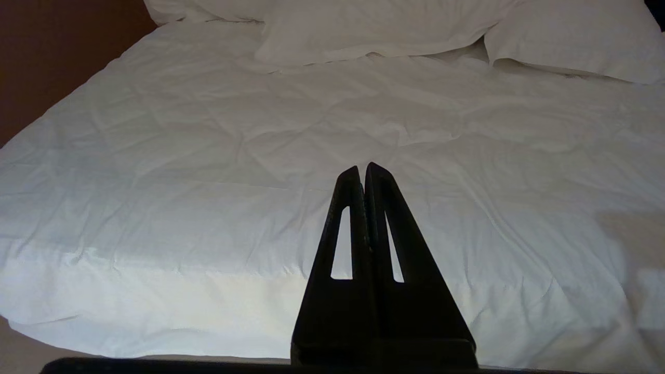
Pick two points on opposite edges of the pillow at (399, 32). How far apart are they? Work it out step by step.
Physical span ≈ 59.4 cm
Opposite edges: (263, 32), (484, 32)
Apparent span = 484 − 263 = 221 px
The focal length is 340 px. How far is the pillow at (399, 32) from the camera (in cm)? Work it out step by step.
Distance from the camera = focal length × physical span ÷ apparent span = 340 × 59.4 ÷ 221 = 91.4 cm
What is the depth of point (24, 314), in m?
0.62
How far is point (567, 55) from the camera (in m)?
0.80
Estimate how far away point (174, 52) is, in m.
0.99
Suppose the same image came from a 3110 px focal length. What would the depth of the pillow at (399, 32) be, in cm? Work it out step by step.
Distance from the camera = focal length × physical span ÷ apparent span = 3110 × 59.4 ÷ 221 = 835.9 cm
